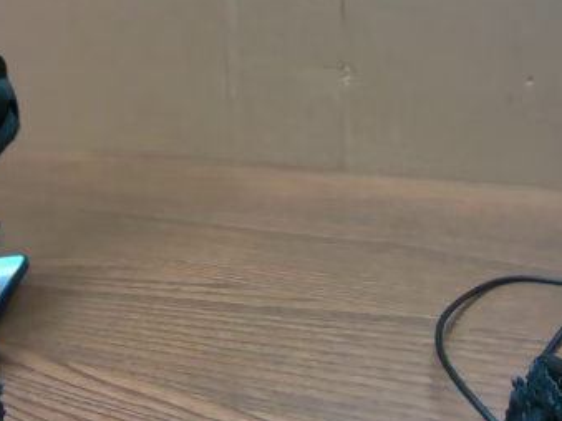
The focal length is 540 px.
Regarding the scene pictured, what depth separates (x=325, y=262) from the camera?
0.477m

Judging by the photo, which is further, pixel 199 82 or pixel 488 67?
pixel 199 82

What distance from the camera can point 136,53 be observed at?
68.0cm

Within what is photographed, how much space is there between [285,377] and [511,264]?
224 mm

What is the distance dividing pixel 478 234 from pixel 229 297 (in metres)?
0.239

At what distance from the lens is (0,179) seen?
697 millimetres

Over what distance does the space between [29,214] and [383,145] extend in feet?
1.349

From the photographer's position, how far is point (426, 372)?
356 millimetres

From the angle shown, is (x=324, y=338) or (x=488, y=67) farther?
(x=488, y=67)

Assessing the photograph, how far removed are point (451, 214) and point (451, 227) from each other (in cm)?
2.8

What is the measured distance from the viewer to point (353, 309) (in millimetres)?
418

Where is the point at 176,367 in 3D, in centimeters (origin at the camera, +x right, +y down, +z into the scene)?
(-7.2, 10.7, 37.3)

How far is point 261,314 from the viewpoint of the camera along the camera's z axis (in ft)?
1.372

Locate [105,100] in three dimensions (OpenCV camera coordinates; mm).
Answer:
(-242, -152, 727)

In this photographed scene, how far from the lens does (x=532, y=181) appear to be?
0.581 metres

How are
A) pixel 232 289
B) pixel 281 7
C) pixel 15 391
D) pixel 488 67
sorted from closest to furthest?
pixel 15 391 → pixel 232 289 → pixel 488 67 → pixel 281 7

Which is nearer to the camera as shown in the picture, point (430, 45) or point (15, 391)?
point (15, 391)

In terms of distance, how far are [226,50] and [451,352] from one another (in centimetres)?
43.3

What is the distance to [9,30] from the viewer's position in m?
0.735

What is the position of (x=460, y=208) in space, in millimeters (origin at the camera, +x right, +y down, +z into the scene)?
(181, -3, 550)

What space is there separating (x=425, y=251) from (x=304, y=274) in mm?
112

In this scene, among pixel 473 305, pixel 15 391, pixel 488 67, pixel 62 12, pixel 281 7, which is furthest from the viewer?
pixel 62 12

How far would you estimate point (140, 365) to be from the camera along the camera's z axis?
375 millimetres
